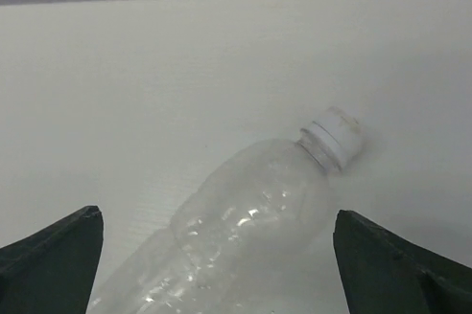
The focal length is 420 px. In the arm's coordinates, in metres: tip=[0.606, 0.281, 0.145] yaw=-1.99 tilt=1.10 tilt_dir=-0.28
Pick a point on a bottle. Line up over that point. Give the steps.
Bottle: pixel (257, 211)
Spot straight below the gripper: (267, 229)
Gap right in the image: about -0.006 m
Gap up in the image: about 0.011 m
Image right, in the arm's axes = (cos(yaw), sin(yaw)) = (cos(-1.99), sin(-1.99)) = (-0.407, -0.913)
Image up, in the arm's axes = (-sin(yaw), cos(yaw)) = (0.913, -0.407)
Move = gap right * image right + gap up * image up = -0.006 * (-0.407, -0.913) + 0.011 * (0.913, -0.407) = (0.012, 0.001) m
New position = tip + move = (0.606, 0.281) + (0.012, 0.001) = (0.618, 0.282) m
Distance to move = sqrt(0.012^2 + 0.001^2) = 0.012 m
Lined up before moving (within 0.02 m)? 0.012 < 0.02, so yes
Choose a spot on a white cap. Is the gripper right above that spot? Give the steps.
White cap: pixel (334, 128)
Spot straight below the gripper: (267, 229)
Gap right in the image: about 0.044 m
Gap up in the image: about 0.059 m
Image right, in the arm's axes = (cos(yaw), sin(yaw)) = (cos(-1.99), sin(-1.99)) = (-0.407, -0.913)
Image up, in the arm's axes = (-sin(yaw), cos(yaw)) = (0.913, -0.407)
Move = gap right * image right + gap up * image up = 0.044 * (-0.407, -0.913) + 0.059 * (0.913, -0.407) = (0.036, -0.064) m
New position = tip + move = (0.606, 0.281) + (0.036, -0.064) = (0.642, 0.217) m
Distance to move = sqrt(0.036^2 + (-0.064)^2) = 0.073 m
Lined up (within 0.02 m)? 0.073 >= 0.02, so no
